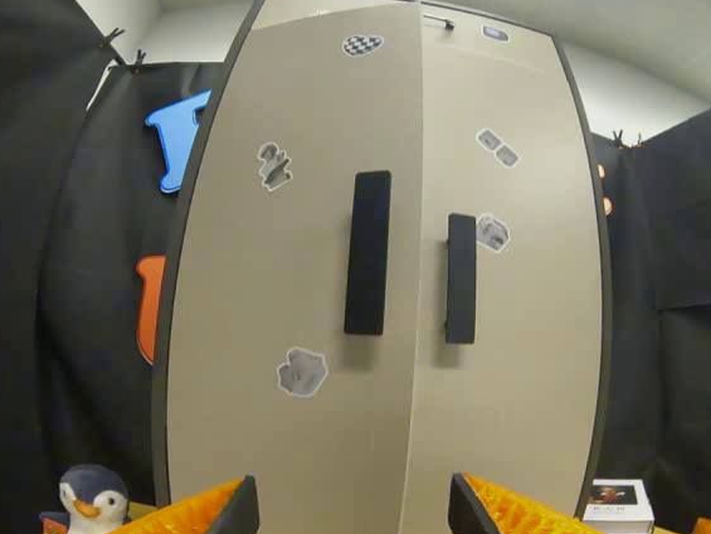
Prompt: What's the range from the camera to the surface at (x=568, y=329)? Round it.
Response: 16 in.

Prompt: How far back from the lens is the surface at (x=97, y=388)? Round it.
Response: 28 in.

Prompt: which one closer to camera, the surface at (x=57, y=325) or the surface at (x=498, y=432)?
Response: The surface at (x=498, y=432).

Prompt: how far the surface at (x=568, y=329) from the surface at (x=57, y=325)
Round it.
Response: 38 in.

Prompt: Camera distance of the surface at (x=590, y=306)? Round it.
Response: 17 in.

Prompt: Looking at this photo, what's the depth of the surface at (x=274, y=15)? Round it.
Response: 20 in.

Prompt: What's the distance between the surface at (x=274, y=15) and the surface at (x=498, y=432)? Round it.
Response: 28 in.

